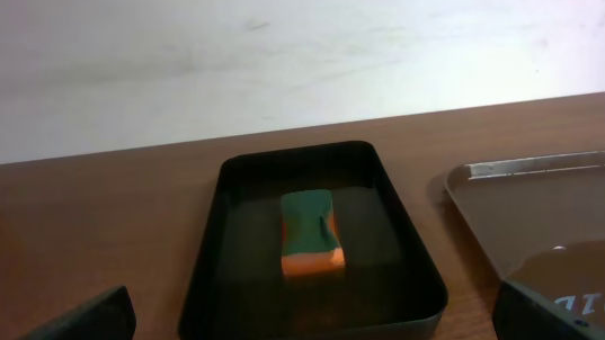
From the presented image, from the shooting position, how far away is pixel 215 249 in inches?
14.28

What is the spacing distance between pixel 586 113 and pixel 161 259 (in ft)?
2.11

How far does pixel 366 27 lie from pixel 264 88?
0.18m

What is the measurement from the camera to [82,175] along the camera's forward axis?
22.54 inches

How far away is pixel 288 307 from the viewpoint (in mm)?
300

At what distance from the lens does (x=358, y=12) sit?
54.3cm

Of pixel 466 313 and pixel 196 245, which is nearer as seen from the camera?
pixel 466 313

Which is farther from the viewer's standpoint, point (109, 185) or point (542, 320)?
point (109, 185)

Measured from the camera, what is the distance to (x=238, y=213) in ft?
1.40

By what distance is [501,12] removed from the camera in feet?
1.80

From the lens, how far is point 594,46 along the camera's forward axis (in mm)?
579

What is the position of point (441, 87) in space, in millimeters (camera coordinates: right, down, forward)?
(233, -139, 606)

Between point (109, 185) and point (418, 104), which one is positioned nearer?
point (109, 185)

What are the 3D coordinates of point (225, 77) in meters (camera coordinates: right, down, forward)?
(-0.121, -0.147, 0.585)

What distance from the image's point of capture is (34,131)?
619mm

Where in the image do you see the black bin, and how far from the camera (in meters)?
(225, 307), 0.309 meters

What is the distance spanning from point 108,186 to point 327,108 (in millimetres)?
354

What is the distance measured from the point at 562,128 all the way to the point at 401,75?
0.25 meters
